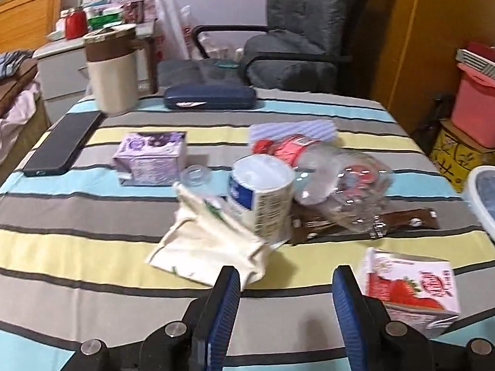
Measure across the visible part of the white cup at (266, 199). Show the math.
Real size ≈ 4.6 cm
Edge pixels: (229, 196), (291, 202)
Size in the image = √((291 - 229)² + (202 - 196)²) = 62 px
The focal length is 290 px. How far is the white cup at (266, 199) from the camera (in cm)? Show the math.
Distance = focal length × real size / size in the image = 290 × 4.6 / 62 = 21.5 cm
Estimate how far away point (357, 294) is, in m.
0.10
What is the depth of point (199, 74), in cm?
68.7
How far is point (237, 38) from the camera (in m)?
1.12
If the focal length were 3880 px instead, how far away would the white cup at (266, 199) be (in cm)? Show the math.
Distance = focal length × real size / size in the image = 3880 × 4.6 / 62 = 287.9 cm
